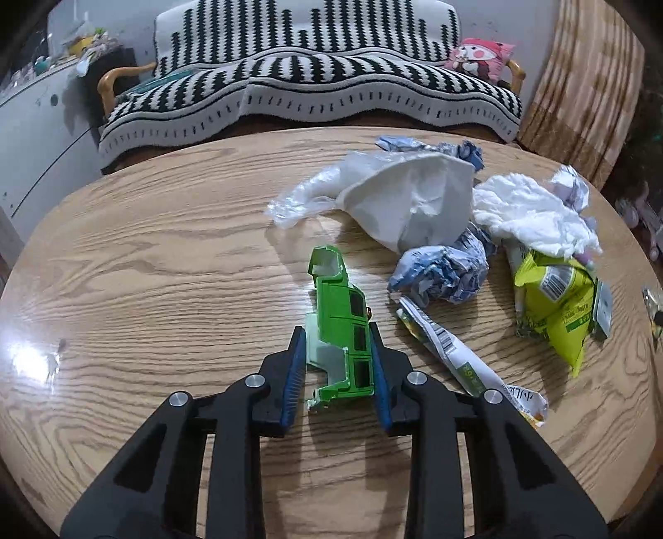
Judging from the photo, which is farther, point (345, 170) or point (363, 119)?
point (363, 119)

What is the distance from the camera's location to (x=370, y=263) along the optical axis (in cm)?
16.9

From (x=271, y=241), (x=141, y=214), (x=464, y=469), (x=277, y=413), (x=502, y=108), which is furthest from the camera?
(x=502, y=108)

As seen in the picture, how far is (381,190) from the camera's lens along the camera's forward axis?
0.143m

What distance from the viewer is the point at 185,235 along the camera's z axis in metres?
0.181

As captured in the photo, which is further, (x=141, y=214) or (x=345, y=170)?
(x=141, y=214)

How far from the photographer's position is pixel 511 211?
0.448 ft

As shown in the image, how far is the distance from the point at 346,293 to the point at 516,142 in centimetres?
235.3

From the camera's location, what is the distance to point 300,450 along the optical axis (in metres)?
0.099

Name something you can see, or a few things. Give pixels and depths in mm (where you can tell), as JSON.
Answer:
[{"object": "yellow-green snack bag", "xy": [555, 303]}, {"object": "crumpled blue-white wrapper", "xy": [443, 269], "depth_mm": 128}, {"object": "wooden table", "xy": [146, 290], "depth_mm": 149}, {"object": "striped sofa", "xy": [311, 83], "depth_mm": 594}, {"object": "long printed wrapper", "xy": [455, 353], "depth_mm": 116}, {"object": "white paper bag", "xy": [418, 199], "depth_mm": 133}]

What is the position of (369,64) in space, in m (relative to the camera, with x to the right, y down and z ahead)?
(0.120, -0.662, 0.620)

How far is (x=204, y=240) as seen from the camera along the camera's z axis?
0.178 metres

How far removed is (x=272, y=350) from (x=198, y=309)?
0.057 metres

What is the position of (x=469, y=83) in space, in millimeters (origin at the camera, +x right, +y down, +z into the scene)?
(497, -672, 640)

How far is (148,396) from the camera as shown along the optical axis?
0.347 ft

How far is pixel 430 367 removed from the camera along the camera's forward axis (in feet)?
0.413

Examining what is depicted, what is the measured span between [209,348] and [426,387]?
0.116m

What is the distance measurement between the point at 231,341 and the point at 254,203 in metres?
0.121
